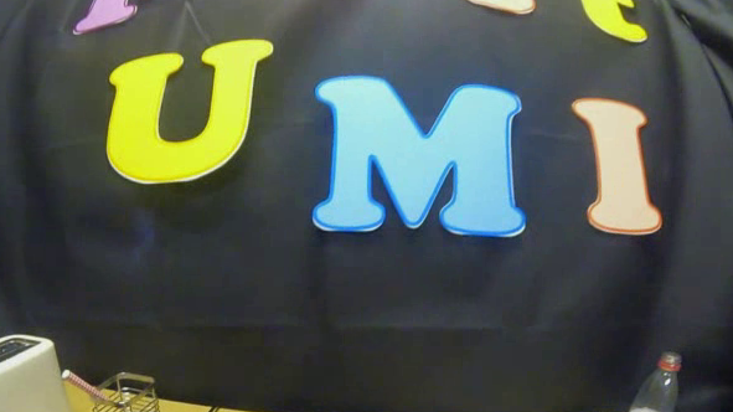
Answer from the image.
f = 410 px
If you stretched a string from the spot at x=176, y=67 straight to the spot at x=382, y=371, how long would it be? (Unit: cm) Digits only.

75.8

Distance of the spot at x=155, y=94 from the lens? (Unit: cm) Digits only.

66.9

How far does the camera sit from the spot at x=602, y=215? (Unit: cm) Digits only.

65.7

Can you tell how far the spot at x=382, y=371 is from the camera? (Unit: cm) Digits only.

63.2

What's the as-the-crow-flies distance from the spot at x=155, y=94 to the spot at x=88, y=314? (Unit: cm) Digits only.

51.1

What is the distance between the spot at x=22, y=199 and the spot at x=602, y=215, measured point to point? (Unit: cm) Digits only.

115.9

